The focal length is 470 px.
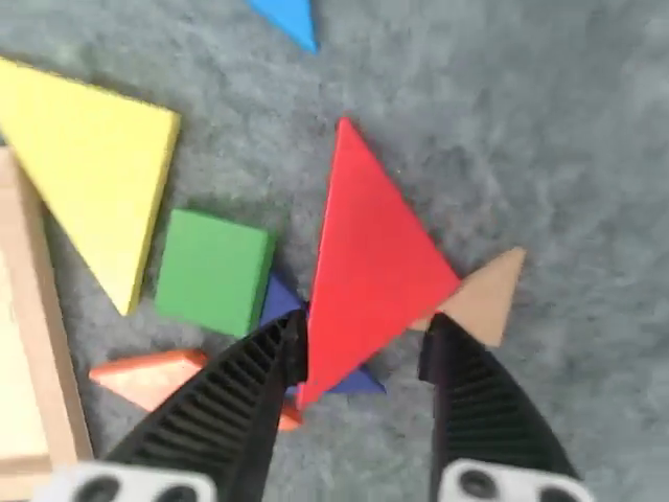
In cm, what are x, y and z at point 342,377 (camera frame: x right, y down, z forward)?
(-0.1, 4.4, 16.5)

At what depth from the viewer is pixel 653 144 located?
0.166 m

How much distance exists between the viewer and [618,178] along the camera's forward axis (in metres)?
0.167

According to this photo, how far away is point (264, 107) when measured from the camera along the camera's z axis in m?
0.163

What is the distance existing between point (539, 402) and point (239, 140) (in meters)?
0.146

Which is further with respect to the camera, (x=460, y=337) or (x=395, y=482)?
(x=395, y=482)

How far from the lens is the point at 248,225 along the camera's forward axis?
16.8 centimetres

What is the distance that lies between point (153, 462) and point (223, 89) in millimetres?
123

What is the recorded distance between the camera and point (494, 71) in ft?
0.532

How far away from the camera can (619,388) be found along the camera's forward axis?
0.178 meters

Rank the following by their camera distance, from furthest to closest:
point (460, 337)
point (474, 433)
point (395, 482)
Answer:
point (395, 482) > point (460, 337) > point (474, 433)

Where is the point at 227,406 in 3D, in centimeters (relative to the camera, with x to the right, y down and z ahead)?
(-2.3, 3.1, 9.3)

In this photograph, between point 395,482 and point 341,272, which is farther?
point 395,482

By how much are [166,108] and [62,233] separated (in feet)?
0.190

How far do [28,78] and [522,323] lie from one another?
18.8 centimetres

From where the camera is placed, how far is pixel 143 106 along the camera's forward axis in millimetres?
154

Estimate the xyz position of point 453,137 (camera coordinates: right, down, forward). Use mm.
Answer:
(38, -40, 164)

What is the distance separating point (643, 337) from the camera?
175 millimetres

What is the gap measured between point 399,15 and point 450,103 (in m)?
0.034

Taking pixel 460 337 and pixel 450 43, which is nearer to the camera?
pixel 460 337

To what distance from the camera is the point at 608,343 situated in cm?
17.5

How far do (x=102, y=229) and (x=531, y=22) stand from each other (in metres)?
0.161

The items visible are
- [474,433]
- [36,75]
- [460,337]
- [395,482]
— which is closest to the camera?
[474,433]
